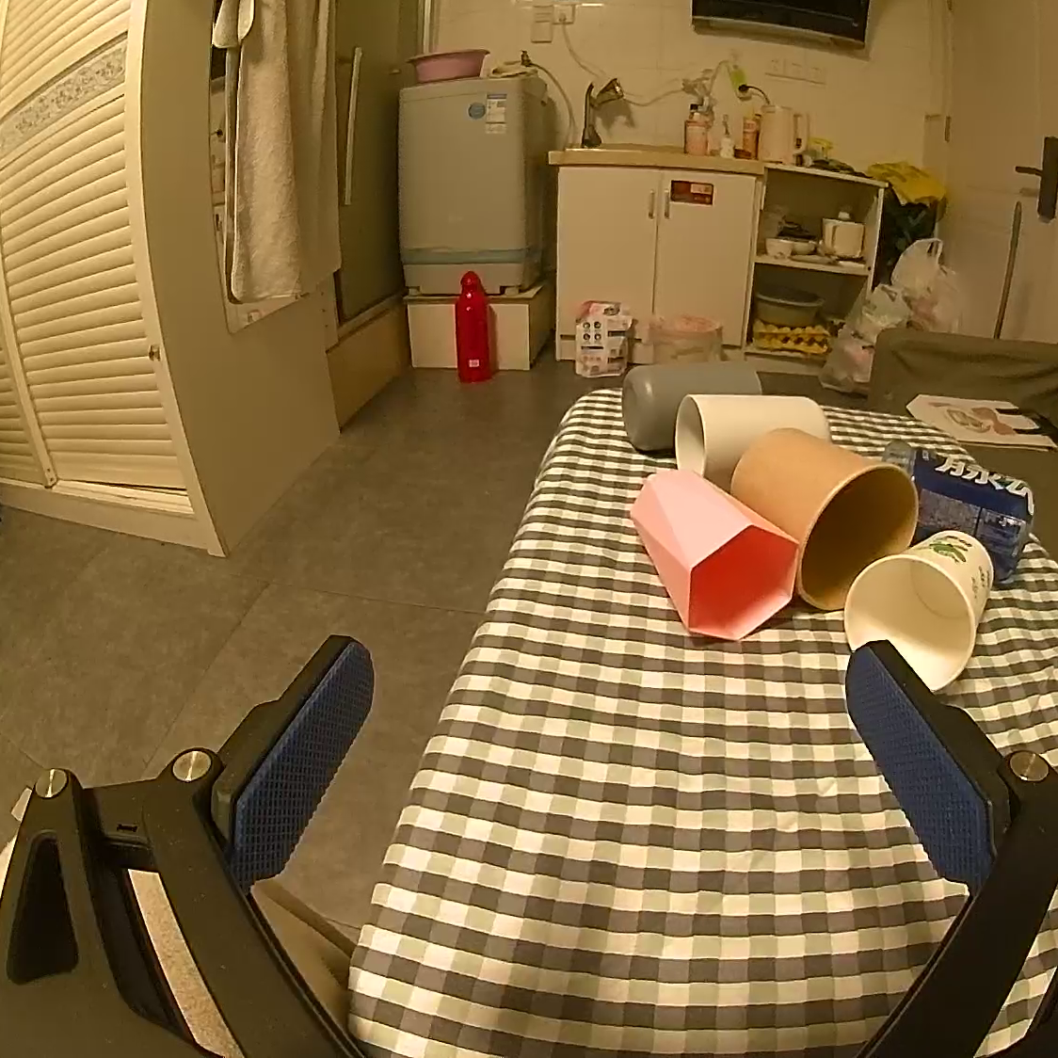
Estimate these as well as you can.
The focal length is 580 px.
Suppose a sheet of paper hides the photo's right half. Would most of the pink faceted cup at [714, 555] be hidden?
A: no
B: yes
B
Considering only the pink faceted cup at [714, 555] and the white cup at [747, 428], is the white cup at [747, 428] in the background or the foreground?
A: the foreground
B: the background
B
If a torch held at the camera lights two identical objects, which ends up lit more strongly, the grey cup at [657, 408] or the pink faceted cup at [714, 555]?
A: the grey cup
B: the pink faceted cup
B
